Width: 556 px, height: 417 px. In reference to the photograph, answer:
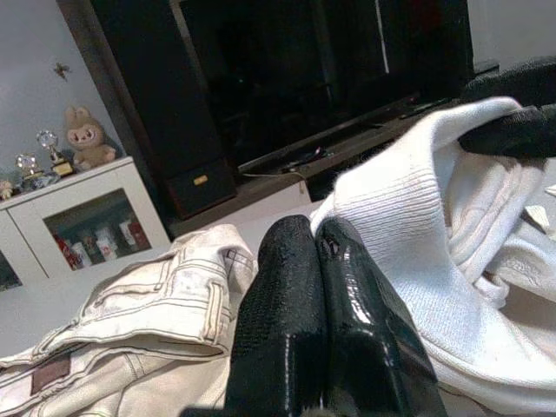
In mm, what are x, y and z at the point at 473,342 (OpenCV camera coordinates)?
(67, 46, 120)

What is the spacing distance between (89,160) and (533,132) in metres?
1.49

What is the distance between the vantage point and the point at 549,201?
0.45 m

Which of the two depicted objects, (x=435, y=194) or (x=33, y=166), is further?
(x=33, y=166)

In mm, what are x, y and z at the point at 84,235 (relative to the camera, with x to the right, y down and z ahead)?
(-673, 93, 1199)

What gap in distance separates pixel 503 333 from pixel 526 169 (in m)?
0.07

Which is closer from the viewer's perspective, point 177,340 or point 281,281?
point 281,281

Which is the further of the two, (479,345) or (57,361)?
(57,361)

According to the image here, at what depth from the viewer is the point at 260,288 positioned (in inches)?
2.74

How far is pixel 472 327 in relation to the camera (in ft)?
0.39

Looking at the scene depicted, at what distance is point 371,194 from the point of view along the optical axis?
0.324ft

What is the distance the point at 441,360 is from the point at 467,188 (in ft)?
0.26

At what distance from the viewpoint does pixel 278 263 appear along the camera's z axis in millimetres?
73

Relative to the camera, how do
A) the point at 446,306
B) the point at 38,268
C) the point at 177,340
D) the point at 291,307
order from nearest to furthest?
the point at 291,307, the point at 446,306, the point at 177,340, the point at 38,268

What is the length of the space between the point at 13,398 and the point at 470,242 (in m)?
0.40

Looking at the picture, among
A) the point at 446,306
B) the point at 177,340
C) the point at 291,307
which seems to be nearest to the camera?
the point at 291,307

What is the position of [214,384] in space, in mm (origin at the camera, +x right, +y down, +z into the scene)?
(-55, 148, 293)

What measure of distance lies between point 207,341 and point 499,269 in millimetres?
222

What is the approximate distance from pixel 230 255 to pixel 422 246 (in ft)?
0.93

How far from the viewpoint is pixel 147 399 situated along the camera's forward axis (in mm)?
299

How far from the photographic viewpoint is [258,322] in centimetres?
6.2

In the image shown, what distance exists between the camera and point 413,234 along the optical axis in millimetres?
98

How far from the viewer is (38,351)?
1.076 ft
